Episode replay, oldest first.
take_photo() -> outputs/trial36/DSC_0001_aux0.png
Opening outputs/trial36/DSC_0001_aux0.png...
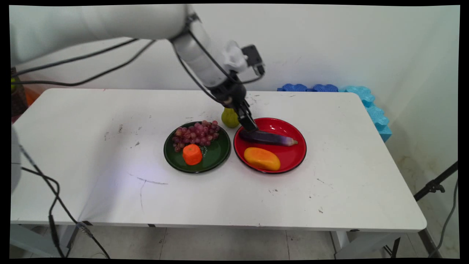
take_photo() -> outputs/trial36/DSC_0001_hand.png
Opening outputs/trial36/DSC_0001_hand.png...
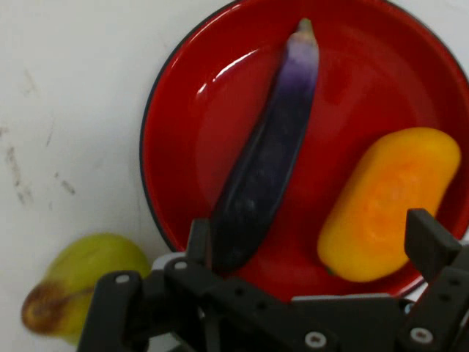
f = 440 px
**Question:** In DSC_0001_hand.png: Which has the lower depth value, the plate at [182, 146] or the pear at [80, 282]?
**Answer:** the pear

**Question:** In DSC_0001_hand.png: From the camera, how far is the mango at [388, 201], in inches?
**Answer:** around 11.0 inches

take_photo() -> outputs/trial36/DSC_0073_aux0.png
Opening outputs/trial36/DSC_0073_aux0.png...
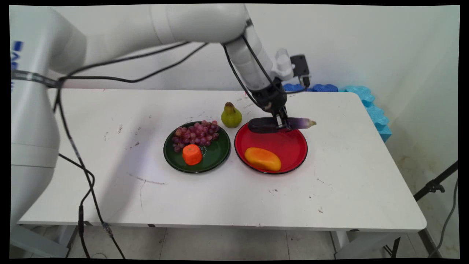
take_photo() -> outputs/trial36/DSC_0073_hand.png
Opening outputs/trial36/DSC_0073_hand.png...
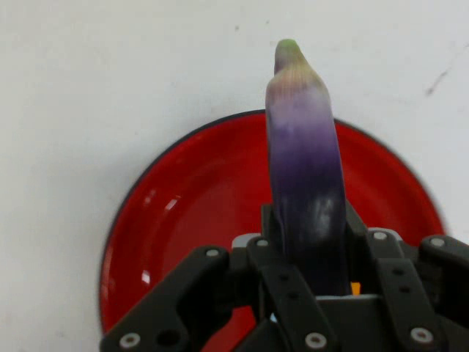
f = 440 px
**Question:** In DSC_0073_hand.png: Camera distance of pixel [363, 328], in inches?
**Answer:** around 4.2 inches

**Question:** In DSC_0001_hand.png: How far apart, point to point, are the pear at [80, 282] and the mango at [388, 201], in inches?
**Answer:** around 7.8 inches

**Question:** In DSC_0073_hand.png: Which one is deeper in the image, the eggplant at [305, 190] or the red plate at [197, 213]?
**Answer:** the red plate

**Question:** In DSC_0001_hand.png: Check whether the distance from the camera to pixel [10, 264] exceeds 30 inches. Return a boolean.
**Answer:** false

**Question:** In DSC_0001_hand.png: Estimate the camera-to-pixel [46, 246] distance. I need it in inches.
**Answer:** around 13.6 inches

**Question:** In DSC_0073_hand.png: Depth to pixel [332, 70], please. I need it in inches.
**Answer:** around 13.4 inches

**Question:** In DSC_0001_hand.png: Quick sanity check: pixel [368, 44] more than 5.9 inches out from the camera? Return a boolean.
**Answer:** true

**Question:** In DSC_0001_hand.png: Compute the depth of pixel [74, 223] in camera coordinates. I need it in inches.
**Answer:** around 13.6 inches

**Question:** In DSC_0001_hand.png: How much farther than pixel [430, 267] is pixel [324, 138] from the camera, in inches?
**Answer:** around 7.2 inches

